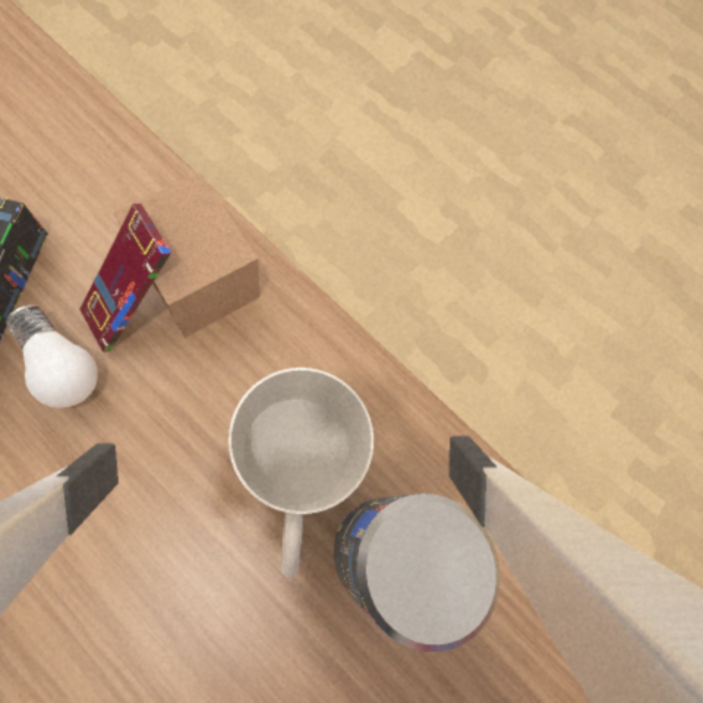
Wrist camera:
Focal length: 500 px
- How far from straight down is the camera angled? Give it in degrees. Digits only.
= 20
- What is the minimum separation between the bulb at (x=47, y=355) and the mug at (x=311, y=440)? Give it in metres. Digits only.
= 0.108
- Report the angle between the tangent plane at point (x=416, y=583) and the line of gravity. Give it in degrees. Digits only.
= 90
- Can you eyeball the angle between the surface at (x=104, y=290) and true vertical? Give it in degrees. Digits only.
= 38
